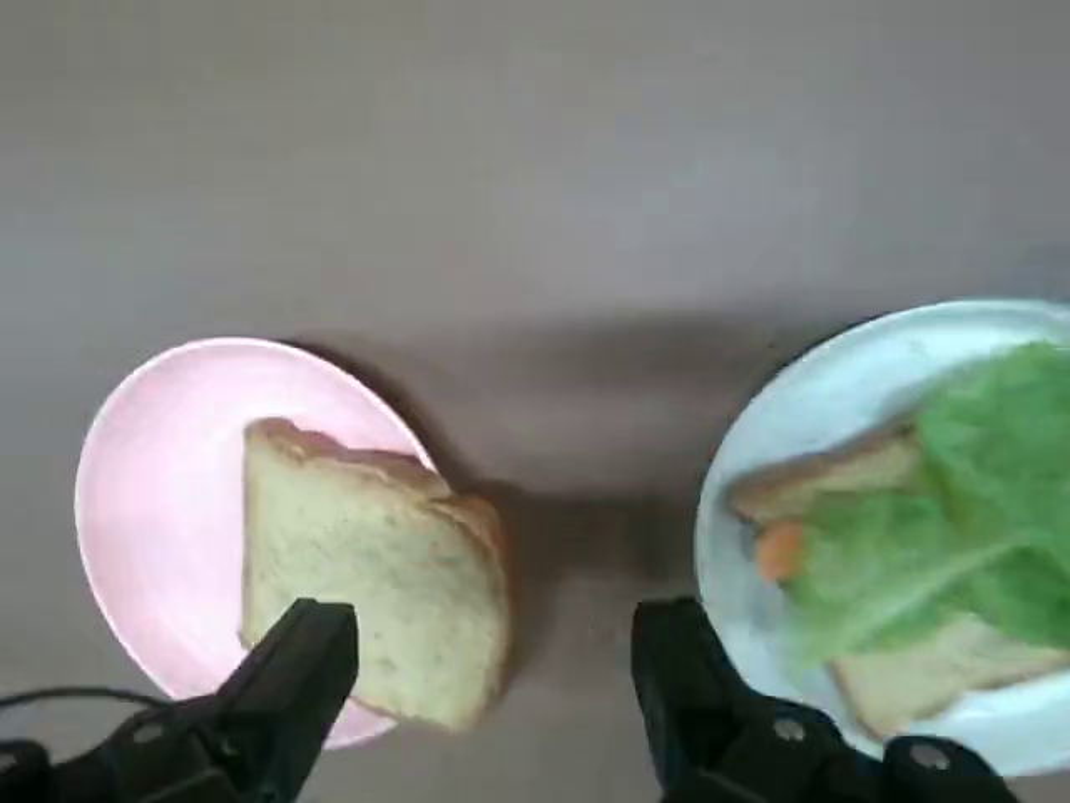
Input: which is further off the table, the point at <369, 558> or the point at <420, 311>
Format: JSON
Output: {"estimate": "point at <369, 558>"}
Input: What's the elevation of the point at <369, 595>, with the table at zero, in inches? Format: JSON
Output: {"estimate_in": 1.7}
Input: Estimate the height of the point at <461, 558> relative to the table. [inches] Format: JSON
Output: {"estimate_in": 2.0}
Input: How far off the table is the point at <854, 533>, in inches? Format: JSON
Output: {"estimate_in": 1.6}
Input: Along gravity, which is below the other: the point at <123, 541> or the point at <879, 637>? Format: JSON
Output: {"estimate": "point at <123, 541>"}
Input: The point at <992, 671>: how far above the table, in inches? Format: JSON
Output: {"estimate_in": 1.0}
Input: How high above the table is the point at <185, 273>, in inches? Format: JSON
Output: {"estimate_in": 0.0}
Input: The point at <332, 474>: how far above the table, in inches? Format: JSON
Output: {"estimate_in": 1.4}
